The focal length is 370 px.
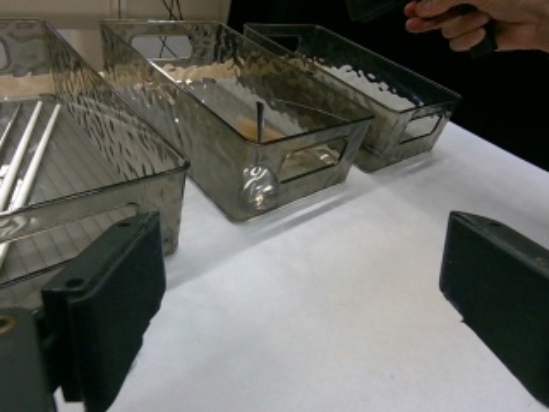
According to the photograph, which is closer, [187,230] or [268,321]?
[268,321]

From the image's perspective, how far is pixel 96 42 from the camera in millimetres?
391

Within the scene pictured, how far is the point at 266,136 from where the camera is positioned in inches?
16.65

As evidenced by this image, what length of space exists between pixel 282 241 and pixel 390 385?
0.128 meters

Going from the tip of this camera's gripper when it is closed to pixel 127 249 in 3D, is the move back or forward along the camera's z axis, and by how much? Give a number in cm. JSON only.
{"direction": "back", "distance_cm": 3.5}

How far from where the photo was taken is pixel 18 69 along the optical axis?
0.357 metres

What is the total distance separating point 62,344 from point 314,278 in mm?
226

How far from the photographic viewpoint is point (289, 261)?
285 millimetres

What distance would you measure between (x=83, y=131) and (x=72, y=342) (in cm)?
33.4

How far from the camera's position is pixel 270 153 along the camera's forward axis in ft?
0.886

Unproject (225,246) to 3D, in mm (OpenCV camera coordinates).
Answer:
(-37, 31, 283)

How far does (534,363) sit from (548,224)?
43.5 cm

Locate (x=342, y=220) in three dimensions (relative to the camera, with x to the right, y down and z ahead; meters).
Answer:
(0.062, 0.013, 0.340)

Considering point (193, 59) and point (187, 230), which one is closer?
point (187, 230)

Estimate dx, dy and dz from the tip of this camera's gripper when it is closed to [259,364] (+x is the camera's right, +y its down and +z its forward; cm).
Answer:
(-1.8, 8.5, 10.3)

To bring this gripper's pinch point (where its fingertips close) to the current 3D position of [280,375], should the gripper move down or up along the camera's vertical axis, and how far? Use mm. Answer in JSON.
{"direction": "down", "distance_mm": 90}

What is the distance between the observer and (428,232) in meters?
0.354

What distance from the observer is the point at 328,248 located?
1.009ft

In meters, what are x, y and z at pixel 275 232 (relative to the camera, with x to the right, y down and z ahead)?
(0.001, 0.022, 0.307)

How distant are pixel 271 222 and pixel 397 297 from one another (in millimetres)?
115

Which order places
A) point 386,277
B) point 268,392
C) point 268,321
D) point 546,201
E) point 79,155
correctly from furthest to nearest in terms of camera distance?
1. point 546,201
2. point 79,155
3. point 386,277
4. point 268,321
5. point 268,392

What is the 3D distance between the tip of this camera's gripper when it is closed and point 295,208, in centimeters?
22.5

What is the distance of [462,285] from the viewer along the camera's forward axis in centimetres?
9.1

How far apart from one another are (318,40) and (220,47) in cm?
19.2

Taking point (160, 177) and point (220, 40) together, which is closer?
point (160, 177)

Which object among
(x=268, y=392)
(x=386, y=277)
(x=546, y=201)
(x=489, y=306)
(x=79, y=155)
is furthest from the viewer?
(x=546, y=201)

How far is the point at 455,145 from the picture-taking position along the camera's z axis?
540mm
